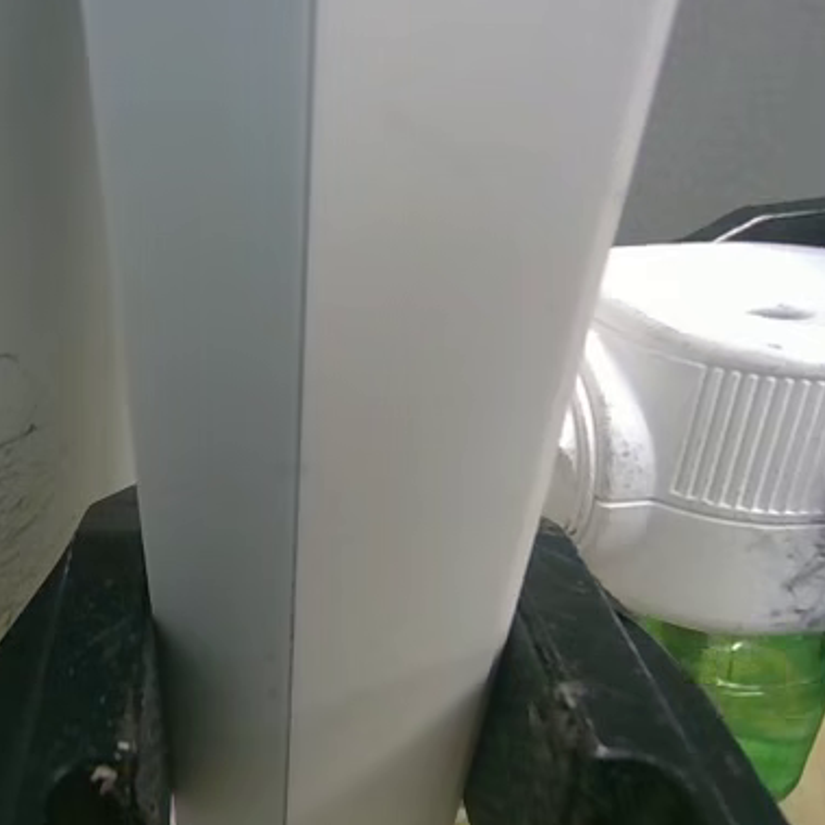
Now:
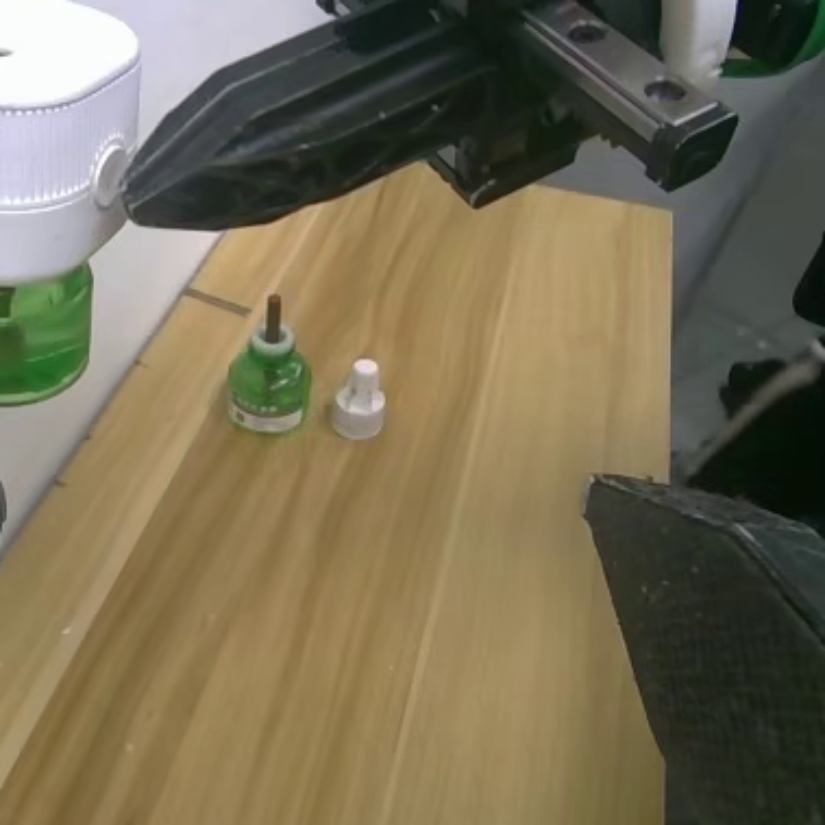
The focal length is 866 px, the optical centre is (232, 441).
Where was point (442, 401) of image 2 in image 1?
hidden
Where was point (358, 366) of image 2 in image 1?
hidden
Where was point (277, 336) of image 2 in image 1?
hidden
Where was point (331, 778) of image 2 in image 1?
out of view
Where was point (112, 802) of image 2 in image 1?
out of view
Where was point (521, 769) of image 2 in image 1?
out of view
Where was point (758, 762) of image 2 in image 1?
on the gripper
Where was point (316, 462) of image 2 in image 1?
out of view
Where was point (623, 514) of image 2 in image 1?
on the gripper
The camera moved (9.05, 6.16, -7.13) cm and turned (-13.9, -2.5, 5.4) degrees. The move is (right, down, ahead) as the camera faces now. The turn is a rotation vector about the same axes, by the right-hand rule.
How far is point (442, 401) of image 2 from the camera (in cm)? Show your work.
Same point in image 1: hidden, so can't triangulate
Estimated depth ~ 46.4 cm
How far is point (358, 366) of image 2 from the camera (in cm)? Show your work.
Same point in image 1: hidden, so can't triangulate
Estimated depth ~ 43.5 cm
